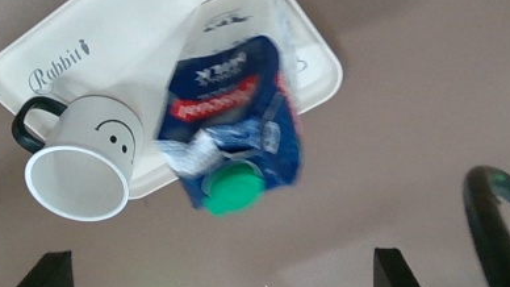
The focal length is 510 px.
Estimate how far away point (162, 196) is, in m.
0.609
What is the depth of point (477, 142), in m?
0.542
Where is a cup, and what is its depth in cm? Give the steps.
Location: (79, 169)
Edges: (77, 99), (77, 220)
Apparent span = 220 - 99 = 121 px
True span ≈ 12.0 cm
Distance = focal length · true span / apparent span = 510 · 12.0 / 121 = 50.6 cm
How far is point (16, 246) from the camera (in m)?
0.677
